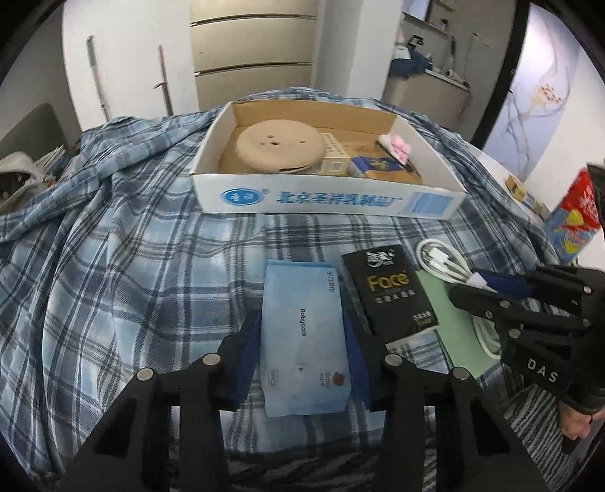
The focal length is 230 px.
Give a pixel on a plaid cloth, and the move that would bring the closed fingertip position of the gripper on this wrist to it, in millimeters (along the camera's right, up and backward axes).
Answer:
(114, 265), offset (-132, 28, 7)

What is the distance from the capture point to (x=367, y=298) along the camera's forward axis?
12.8 cm

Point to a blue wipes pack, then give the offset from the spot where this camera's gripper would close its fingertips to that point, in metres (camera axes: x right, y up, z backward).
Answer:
[303, 333], offset (0.000, -0.004, 0.020)

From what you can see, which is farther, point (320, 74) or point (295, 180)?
point (320, 74)

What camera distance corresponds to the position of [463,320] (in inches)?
5.37

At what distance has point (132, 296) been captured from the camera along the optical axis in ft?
0.40

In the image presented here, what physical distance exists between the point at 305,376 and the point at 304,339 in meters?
0.02

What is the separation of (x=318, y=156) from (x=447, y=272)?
0.467ft

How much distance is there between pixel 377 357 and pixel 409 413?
0.104ft

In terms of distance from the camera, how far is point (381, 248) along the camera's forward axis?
0.15m

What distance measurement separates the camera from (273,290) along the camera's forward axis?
123 millimetres

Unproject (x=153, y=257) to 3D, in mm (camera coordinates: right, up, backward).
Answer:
(-115, -2, -153)

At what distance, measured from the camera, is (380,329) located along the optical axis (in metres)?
0.12

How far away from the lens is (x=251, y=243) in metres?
0.16

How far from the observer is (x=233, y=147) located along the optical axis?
242 mm

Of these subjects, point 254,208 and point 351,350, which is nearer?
point 351,350

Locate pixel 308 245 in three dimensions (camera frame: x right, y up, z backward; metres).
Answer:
(0.004, 0.007, -0.171)

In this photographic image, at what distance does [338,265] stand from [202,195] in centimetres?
11.4

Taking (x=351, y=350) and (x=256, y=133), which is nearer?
(x=351, y=350)
